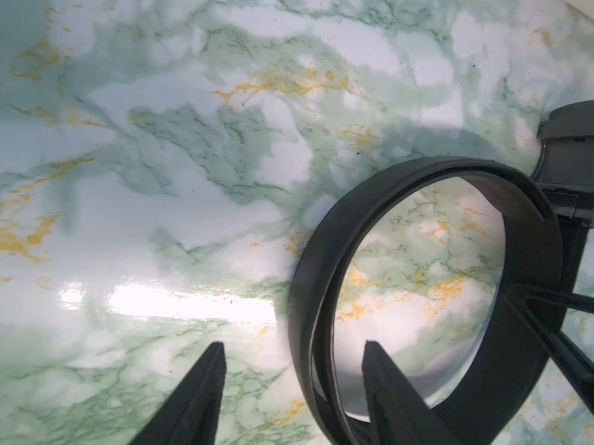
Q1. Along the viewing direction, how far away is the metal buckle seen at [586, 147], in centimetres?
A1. The metal buckle seen at [586, 147] sits about 19.0 centimetres away.

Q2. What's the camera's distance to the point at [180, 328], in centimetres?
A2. 14.3 centimetres, roughly.

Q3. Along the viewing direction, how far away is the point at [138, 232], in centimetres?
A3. 12.6 centimetres or so.

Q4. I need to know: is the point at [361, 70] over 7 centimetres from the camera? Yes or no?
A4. yes

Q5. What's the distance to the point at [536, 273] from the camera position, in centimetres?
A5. Somewhere near 20.9 centimetres.

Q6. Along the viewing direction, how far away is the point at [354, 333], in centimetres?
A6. The camera is 18.4 centimetres from the point at [354, 333].

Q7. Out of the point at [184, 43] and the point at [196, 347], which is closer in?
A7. The point at [184, 43] is closer to the camera.

